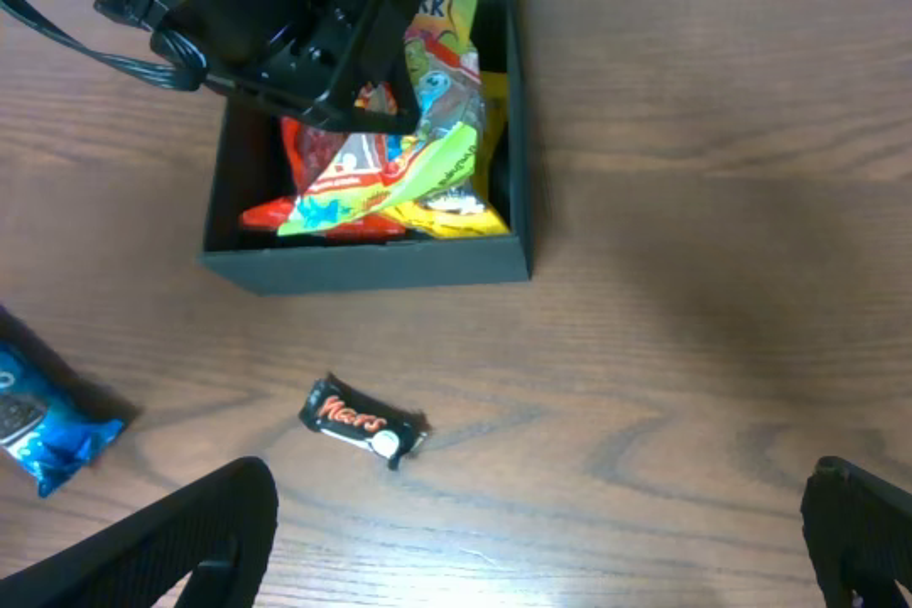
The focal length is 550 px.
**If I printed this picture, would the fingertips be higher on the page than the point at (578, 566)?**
Yes.

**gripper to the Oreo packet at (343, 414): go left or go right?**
Going by the photo, left.

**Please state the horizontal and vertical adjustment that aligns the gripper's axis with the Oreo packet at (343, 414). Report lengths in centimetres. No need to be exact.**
Shift 13cm to the left and 14cm down.

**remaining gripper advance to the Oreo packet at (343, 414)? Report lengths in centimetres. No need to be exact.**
Approx. 22cm.

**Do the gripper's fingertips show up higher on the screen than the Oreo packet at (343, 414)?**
No.

